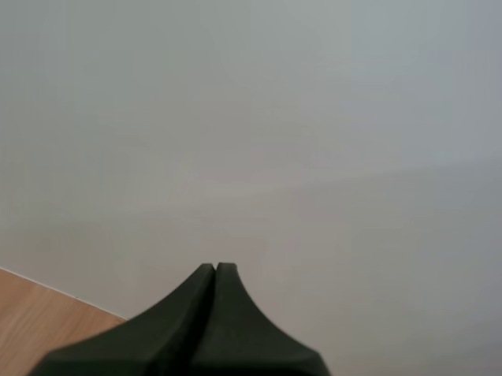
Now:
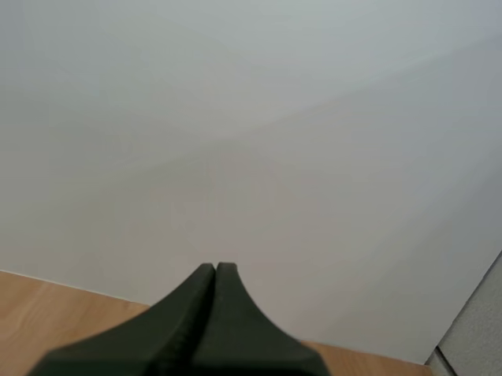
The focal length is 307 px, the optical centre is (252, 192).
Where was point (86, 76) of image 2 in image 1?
[41, 100]
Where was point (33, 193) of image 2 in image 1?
[10, 211]
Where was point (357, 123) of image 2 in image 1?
[421, 215]
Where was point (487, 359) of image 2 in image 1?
out of view
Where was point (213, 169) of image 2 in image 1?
[208, 229]
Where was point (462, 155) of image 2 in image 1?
out of view
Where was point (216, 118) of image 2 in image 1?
[214, 176]
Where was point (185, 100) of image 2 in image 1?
[172, 148]
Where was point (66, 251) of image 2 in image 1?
[54, 266]
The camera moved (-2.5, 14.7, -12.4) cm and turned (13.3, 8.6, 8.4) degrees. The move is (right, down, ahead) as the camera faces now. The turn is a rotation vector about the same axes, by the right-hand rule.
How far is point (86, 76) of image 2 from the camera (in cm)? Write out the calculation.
Match in image 1: (41, 100)
Lens distortion: small
Corrected for the turn = (41, 100) rotated by (-13.3, -8.6, -8.4) degrees = (-34, 205)
Shift in y = 205 - 76 = 129 px
Pixels from centre = 205 - 192 = 13 px
Depth = (focal length * move down - pixels from centre * move ahead) / shift = (307 * 14.7 - 13 * (-12.4)) / 129 = (4512.9 - (-161.2)) / 129 = 4674.1 / 129 = 36.2 cm
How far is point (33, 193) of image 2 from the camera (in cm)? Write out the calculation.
Match in image 1: (10, 211)
Lens distortion: small
Corrected for the turn = (10, 211) rotated by (-13.3, -8.6, -8.4) degrees = (-82, 342)
Shift in y = 342 - 193 = 149 px
Pixels from centre = 342 - 192 = 150 px
Depth = (focal length * move down - pixels from centre * move ahead) / shift = (307 * 14.7 - 150 * (-12.4)) / 149 = (4512.9 - (-1860)) / 149 = 6372.9 / 149 = 42.8 cm
